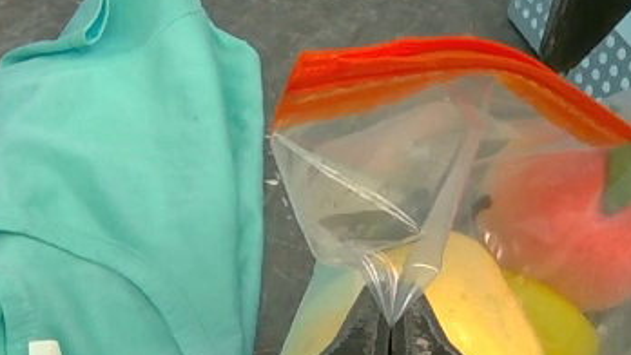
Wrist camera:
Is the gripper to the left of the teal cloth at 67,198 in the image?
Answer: no
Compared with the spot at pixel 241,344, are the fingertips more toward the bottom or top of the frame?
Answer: top
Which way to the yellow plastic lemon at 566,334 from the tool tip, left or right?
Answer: right
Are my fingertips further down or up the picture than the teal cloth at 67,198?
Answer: down
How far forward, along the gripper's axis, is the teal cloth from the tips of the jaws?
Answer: about 6.7 inches
